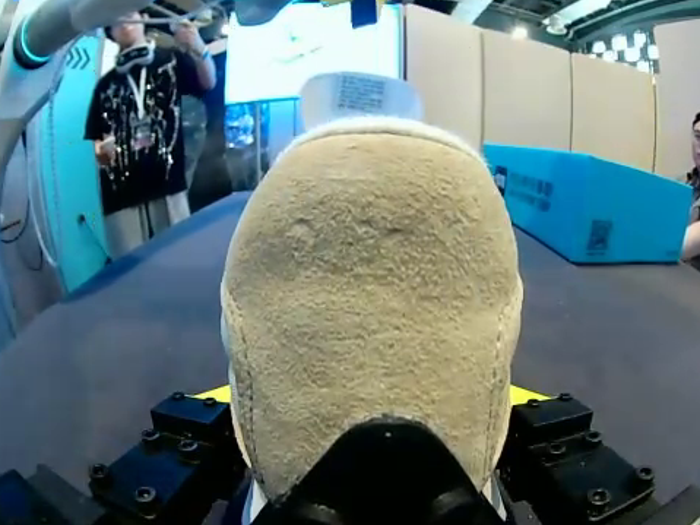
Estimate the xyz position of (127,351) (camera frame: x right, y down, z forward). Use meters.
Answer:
(-0.172, 0.066, 0.184)

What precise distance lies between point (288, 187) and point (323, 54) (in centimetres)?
189.3

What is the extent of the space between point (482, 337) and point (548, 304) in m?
0.231

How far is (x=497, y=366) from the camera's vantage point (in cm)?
6.0

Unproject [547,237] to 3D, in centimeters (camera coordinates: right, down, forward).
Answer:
(28.4, -3.7, 37.9)

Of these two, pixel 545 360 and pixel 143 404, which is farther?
pixel 545 360

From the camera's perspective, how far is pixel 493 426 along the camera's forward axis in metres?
0.060

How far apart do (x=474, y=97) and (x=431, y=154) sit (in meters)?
2.274

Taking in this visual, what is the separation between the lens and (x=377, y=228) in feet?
0.193

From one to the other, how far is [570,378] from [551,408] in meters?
0.120

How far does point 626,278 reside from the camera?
26.9cm

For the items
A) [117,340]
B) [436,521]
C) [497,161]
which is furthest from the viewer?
[497,161]

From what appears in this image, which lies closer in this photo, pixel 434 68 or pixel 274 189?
pixel 274 189

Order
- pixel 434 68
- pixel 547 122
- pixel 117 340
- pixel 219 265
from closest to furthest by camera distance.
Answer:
pixel 117 340 < pixel 219 265 < pixel 434 68 < pixel 547 122

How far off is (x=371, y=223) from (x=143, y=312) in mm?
270

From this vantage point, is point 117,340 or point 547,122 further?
point 547,122

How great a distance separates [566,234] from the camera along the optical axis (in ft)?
1.090

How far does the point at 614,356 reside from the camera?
15.6 centimetres

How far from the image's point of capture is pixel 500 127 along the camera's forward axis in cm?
192.1

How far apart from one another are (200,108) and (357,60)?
4.073 ft

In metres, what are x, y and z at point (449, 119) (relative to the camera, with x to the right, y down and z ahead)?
(0.652, -0.969, 1.832)

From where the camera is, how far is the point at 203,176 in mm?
2103

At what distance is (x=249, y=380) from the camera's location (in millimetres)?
63
